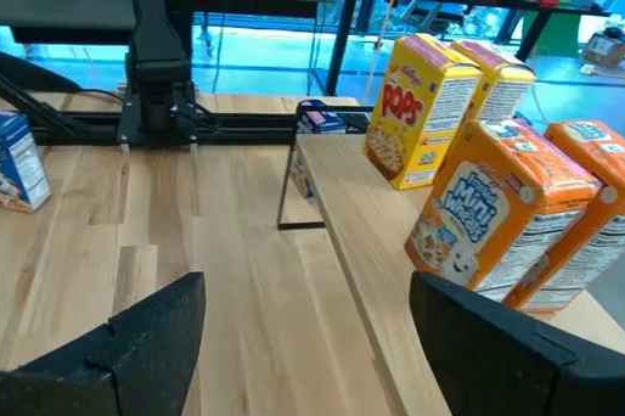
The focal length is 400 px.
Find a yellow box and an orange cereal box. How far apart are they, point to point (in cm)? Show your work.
Yellow box: pixel (508, 77), depth ~ 32.1 cm
Orange cereal box: pixel (512, 192), depth ~ 22.4 cm
Difference in the image plane ~ 11.6 cm
Depth difference = 32.1 - 22.4 = 9.7 cm
Total distance = sqrt(difference in the image plane**2 + depth difference**2) = sqrt(11.6**2 + 9.7**2) = 15.1 cm
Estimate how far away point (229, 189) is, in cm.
59.0
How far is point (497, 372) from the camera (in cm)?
7.0
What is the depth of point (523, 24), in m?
2.985
